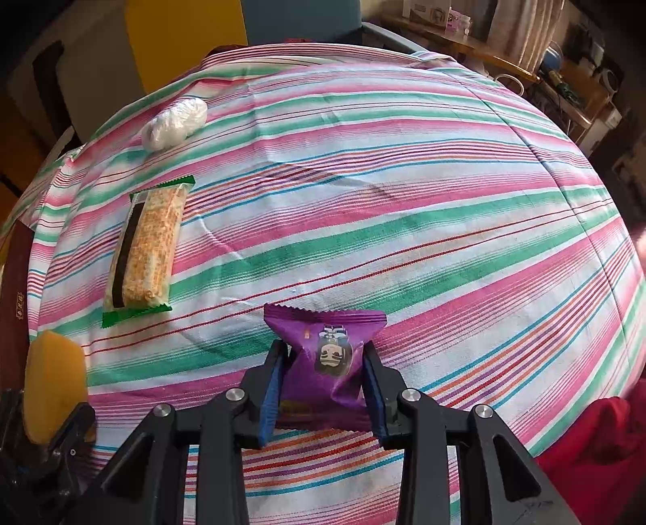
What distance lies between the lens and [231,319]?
5.22 inches

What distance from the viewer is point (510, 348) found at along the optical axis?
12.0 centimetres

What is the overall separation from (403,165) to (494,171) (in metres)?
0.102

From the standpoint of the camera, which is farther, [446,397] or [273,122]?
[273,122]

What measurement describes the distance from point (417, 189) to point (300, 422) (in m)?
0.169

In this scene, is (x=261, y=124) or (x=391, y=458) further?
(x=261, y=124)

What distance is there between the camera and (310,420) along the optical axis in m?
0.095

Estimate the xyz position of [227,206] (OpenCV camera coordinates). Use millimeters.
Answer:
(-68, -55, 164)

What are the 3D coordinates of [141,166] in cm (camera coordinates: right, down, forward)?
(-18.9, -12.2, 19.0)

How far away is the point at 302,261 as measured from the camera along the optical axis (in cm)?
14.6

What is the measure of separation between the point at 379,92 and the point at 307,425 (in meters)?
0.328

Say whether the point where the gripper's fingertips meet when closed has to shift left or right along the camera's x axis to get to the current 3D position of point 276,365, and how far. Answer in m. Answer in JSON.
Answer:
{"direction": "left", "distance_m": 0.019}

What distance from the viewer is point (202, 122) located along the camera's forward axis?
20.0 centimetres

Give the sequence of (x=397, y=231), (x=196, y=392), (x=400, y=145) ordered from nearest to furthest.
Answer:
(x=196, y=392), (x=397, y=231), (x=400, y=145)

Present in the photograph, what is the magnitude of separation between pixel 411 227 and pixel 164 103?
341 mm

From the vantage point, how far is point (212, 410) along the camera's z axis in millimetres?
67

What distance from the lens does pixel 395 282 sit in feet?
0.457

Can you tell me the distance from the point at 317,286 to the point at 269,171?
0.336 ft

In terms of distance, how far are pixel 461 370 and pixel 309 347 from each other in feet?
0.292

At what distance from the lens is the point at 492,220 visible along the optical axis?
0.157 meters

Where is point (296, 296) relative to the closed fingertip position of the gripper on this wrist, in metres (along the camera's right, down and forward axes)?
(-0.014, -0.029, 0.008)

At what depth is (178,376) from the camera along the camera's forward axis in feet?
0.389

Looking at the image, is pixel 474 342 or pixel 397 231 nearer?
pixel 474 342

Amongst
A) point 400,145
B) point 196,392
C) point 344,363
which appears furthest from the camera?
point 400,145

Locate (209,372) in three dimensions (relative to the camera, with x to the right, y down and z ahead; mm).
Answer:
(-61, 49, 121)

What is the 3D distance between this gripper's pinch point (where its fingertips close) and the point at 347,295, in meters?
0.033

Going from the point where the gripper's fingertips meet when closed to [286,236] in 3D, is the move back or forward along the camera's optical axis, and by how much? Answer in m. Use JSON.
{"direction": "forward", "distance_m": 0.023}
